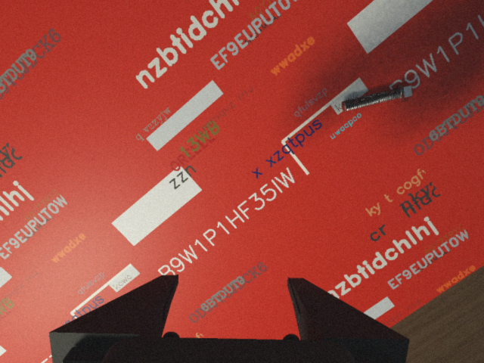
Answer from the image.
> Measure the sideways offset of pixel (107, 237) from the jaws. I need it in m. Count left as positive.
+0.107
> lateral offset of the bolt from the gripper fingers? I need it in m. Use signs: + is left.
-0.107
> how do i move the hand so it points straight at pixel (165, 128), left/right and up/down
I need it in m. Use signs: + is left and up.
(+0.053, +0.071)
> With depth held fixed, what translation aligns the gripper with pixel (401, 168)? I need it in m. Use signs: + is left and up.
(-0.134, +0.040)
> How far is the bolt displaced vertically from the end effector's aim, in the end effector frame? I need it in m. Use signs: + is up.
+0.094
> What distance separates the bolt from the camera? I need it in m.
0.214
